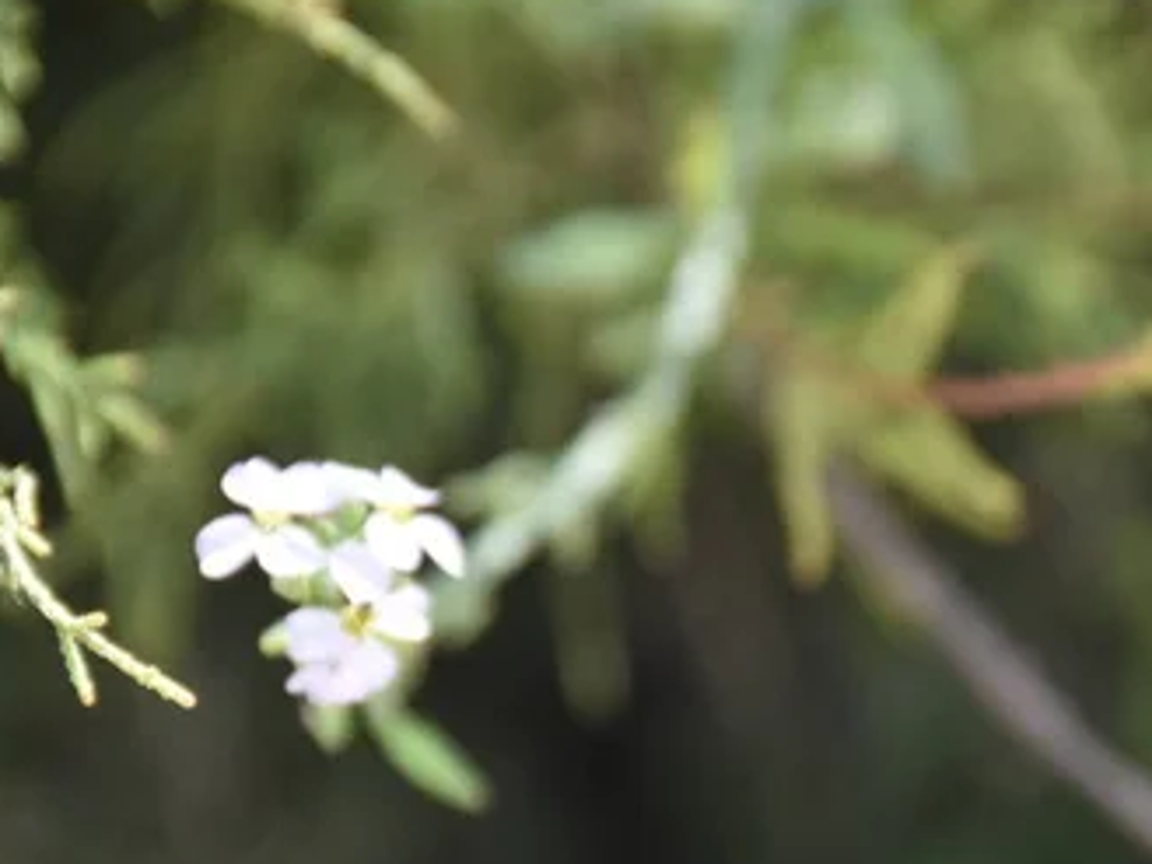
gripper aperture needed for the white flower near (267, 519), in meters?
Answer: 0.013
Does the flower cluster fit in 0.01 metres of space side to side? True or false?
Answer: false
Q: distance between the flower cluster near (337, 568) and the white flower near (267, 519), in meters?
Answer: 0.007
